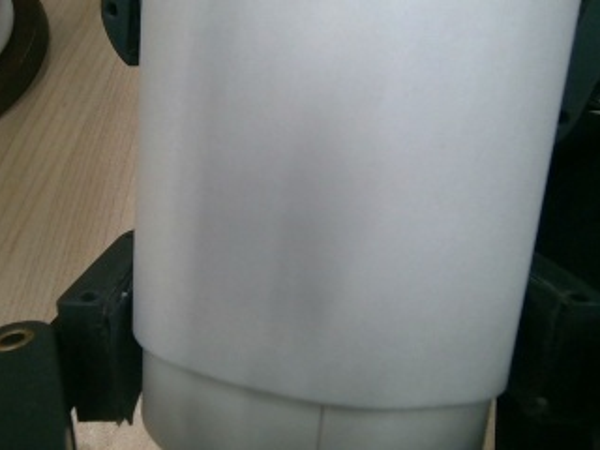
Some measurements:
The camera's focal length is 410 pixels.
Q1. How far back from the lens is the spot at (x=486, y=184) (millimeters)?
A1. 56 mm.

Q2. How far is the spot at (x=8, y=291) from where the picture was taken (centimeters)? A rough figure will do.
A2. 14 cm.

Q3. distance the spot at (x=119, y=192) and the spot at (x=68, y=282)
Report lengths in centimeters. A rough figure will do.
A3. 4 cm.

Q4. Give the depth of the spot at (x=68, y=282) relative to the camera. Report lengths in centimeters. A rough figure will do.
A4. 14 cm.

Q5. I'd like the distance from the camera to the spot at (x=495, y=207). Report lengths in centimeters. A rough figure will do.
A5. 6 cm.

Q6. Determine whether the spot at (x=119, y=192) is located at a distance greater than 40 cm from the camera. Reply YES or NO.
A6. NO.

